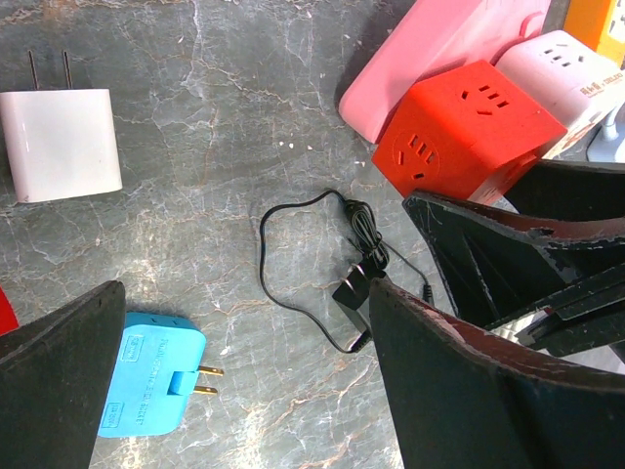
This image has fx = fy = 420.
(1) How far does the TCP still need to travel forward to reach the level of the blue adapter?
Solution: About 0.3 in
(2) Need the left-right offset of the blue adapter wrt the fingertips.
Solution: 1.8 in left
(3) You're trying to reach the white charger near (59, 126). Move left or right?
Solution: Left
